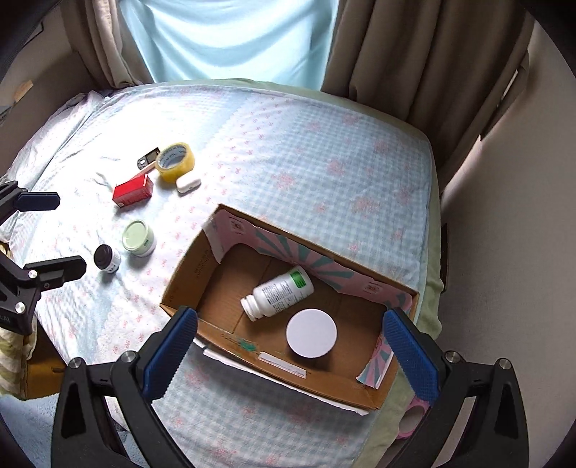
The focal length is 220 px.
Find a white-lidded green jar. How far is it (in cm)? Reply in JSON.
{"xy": [311, 333], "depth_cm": 28.3}
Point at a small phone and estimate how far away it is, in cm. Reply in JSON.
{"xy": [148, 158], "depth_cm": 46.5}
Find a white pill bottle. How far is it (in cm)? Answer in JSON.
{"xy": [279, 293], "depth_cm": 31.3}
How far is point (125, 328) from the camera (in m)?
0.32
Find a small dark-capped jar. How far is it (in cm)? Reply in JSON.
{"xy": [106, 257], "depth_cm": 33.7}
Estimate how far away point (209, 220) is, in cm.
30.2
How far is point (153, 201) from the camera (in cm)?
43.4
